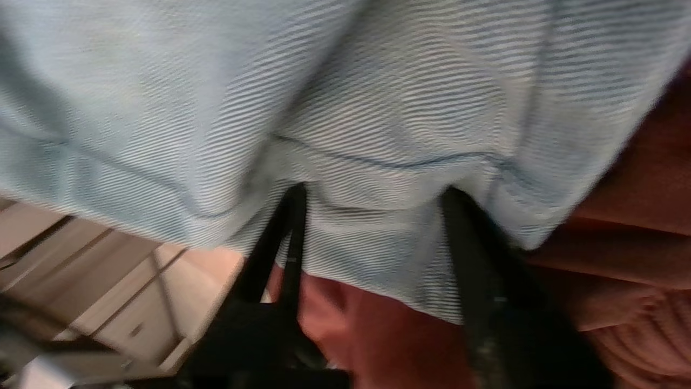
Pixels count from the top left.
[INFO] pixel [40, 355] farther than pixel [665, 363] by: 0.265m
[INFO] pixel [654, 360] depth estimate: 0.083m
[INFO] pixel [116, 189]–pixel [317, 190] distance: 0.082m
